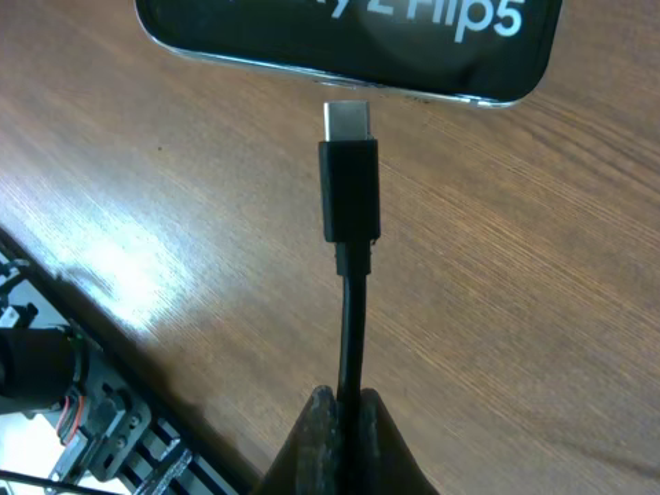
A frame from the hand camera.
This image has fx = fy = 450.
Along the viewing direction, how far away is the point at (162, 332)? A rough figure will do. It's roughly 0.38 meters from the lens.
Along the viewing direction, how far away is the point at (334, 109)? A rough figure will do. It's roughly 0.09 meters from the lens.
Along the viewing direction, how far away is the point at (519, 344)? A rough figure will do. It's roughly 0.29 meters from the lens.
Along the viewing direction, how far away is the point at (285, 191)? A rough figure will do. It's roughly 0.37 meters from the lens.
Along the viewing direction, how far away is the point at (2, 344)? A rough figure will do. It's roughly 0.32 meters from the lens.
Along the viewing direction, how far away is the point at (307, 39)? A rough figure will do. It's roughly 0.07 meters from the lens.
